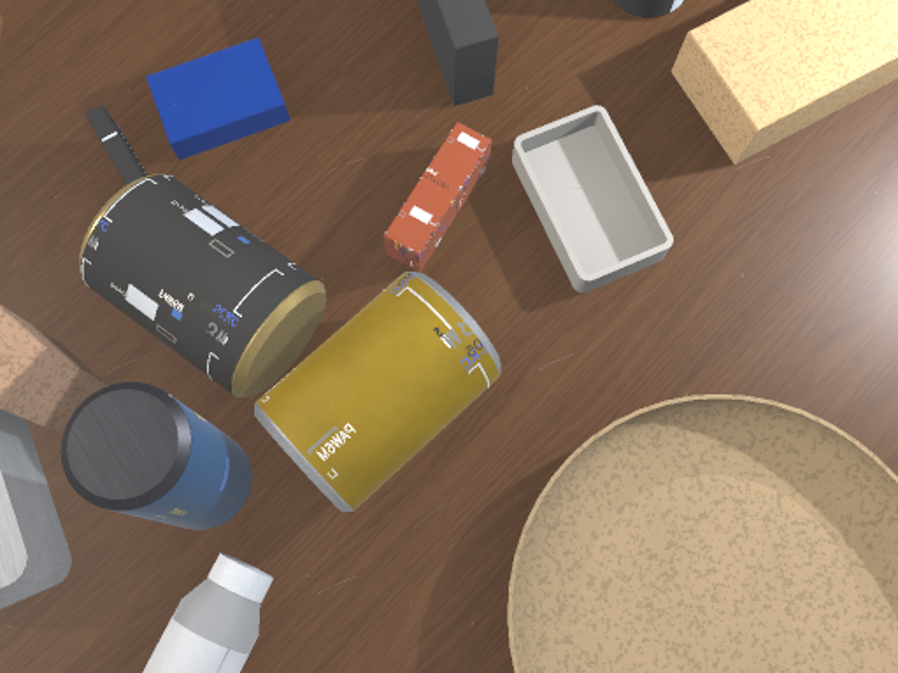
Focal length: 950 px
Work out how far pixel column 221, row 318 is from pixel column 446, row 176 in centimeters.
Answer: 15.0
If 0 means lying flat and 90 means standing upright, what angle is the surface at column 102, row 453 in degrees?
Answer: 0
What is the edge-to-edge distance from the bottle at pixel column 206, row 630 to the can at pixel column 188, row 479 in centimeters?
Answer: 1.6
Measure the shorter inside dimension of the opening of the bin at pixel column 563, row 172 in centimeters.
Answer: 5.1
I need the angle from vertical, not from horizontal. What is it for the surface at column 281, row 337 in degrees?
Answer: 0
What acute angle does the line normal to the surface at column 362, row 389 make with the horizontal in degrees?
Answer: 87
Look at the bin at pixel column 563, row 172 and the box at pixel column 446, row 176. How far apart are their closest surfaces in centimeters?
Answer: 1.3
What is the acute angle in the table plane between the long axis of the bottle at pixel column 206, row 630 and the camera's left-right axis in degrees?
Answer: 65
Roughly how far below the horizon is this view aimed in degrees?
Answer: 75
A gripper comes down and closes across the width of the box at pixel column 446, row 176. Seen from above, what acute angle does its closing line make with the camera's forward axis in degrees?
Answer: 60
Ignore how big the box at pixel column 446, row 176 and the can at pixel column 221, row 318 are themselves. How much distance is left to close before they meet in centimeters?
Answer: 4.4
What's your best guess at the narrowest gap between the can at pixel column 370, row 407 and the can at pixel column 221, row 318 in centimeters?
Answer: 0.8
